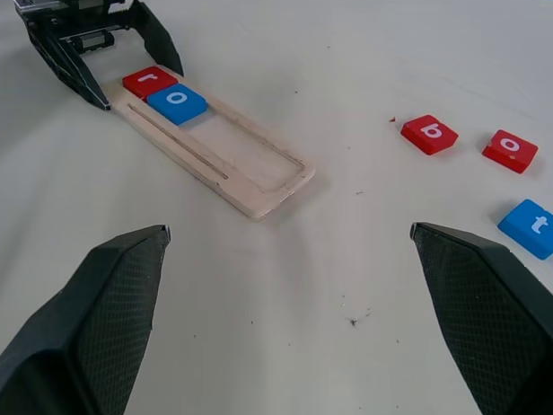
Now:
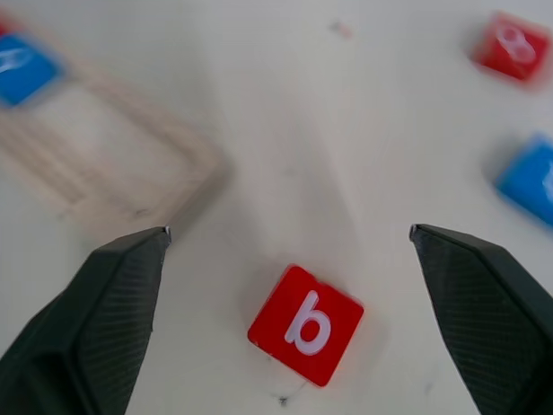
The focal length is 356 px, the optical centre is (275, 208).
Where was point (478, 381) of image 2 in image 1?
on the gripper
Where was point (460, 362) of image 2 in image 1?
on the gripper
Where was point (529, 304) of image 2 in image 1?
on the gripper
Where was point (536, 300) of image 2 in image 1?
on the gripper
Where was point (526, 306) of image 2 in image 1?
on the gripper
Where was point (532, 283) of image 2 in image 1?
on the gripper
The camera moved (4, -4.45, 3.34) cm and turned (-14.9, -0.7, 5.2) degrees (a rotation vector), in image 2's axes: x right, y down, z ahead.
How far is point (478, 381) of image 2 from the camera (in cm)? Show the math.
Match in image 1: it moves with the camera, so can't triangulate
Estimated depth ≈ 7.3 cm
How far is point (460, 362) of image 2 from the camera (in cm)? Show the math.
Match in image 1: it moves with the camera, so can't triangulate
Estimated depth ≈ 8.0 cm
